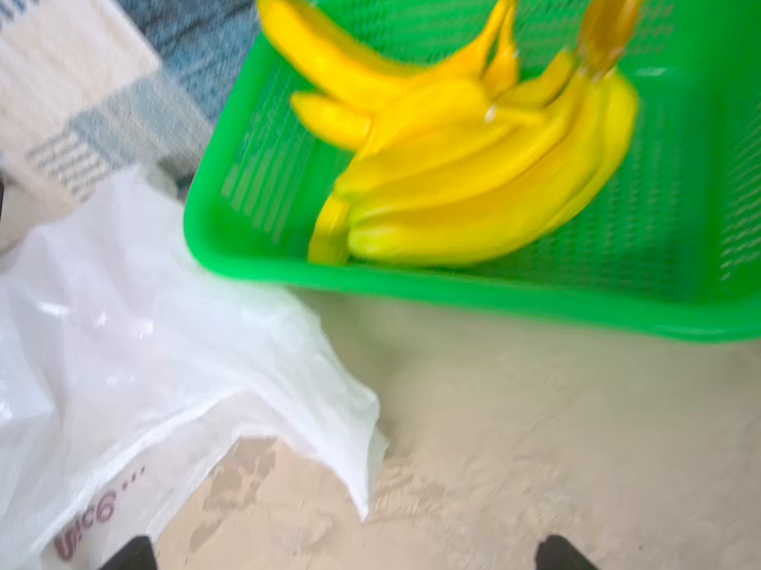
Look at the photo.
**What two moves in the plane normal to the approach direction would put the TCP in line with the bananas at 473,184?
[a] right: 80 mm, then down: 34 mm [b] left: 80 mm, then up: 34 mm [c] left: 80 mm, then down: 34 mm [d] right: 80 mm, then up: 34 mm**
d

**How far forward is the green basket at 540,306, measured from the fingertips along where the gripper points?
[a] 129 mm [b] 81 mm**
a

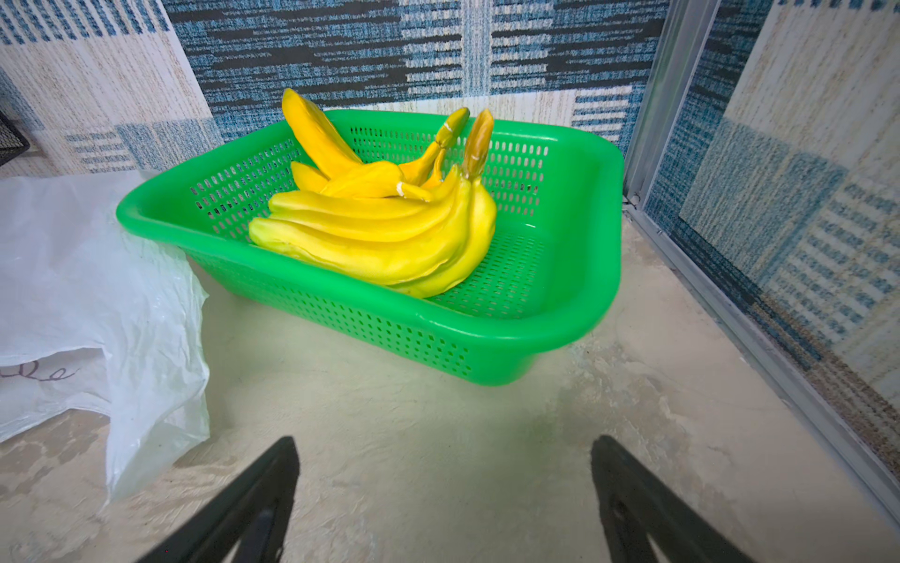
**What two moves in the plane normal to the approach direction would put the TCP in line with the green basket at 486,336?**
Right: 18 mm, then up: 3 mm

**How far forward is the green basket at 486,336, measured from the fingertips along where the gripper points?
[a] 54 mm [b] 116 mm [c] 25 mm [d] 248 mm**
a

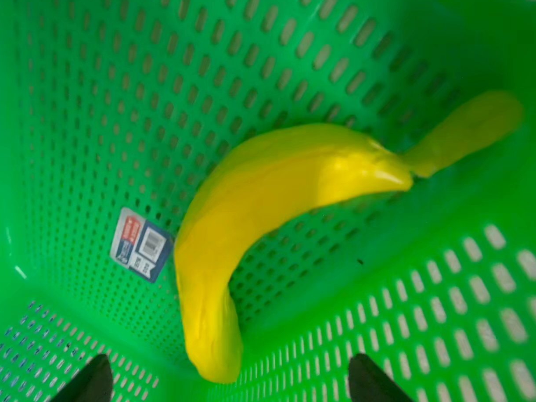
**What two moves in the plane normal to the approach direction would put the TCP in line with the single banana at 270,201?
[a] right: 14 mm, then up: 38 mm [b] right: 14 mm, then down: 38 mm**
a

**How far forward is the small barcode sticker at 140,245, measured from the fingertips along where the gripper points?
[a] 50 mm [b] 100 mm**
b

